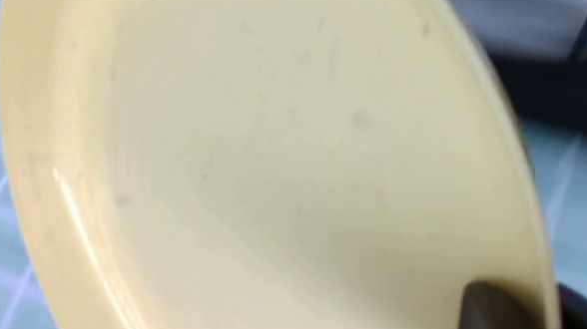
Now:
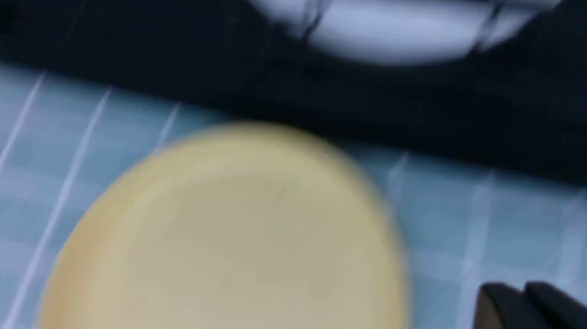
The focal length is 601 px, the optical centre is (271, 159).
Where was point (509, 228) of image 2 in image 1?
[564, 226]
